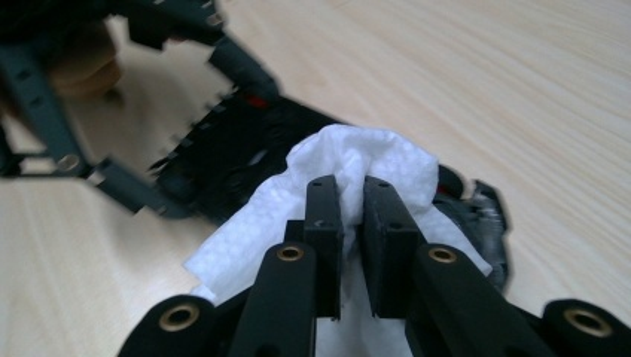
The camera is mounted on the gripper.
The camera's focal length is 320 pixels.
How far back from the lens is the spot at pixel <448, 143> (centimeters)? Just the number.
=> 17.5
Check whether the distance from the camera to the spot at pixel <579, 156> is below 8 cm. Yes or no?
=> no
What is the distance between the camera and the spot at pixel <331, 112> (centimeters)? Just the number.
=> 19.3
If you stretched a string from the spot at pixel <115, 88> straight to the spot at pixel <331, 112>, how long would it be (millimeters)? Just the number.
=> 147
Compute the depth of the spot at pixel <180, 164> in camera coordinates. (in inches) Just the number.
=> 5.2
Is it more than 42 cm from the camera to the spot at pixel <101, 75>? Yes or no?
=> no
